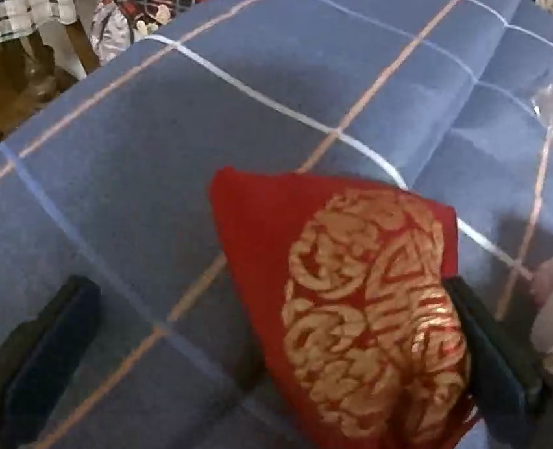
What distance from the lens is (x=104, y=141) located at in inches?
5.52

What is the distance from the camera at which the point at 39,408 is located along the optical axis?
71 millimetres

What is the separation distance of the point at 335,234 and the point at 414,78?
0.393ft

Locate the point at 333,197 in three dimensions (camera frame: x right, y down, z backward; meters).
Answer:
(0.014, -0.007, -0.098)

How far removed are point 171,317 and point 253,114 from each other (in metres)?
0.084

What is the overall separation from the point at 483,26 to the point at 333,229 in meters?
0.212

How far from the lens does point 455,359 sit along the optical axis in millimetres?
80

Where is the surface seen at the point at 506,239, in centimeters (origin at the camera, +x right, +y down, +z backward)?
(8.9, 0.9, -13.6)

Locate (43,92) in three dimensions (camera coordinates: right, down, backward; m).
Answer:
(-0.575, -0.307, -0.814)

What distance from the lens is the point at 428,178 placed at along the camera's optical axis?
14.7cm

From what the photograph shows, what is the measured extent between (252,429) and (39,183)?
11.1 centimetres

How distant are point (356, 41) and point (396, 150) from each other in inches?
2.81

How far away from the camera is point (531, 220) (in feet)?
0.462

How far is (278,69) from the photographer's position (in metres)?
0.167

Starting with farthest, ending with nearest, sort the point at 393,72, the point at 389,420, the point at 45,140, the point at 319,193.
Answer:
the point at 393,72, the point at 45,140, the point at 319,193, the point at 389,420

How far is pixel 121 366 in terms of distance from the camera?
0.337ft

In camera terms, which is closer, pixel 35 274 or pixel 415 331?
pixel 415 331

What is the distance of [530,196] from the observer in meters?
0.147

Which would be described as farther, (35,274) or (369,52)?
(369,52)

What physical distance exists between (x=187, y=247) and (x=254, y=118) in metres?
0.059

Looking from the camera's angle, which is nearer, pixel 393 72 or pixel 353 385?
pixel 353 385

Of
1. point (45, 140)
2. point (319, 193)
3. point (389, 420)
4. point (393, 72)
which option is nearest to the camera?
point (389, 420)

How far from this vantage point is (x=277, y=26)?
184 mm
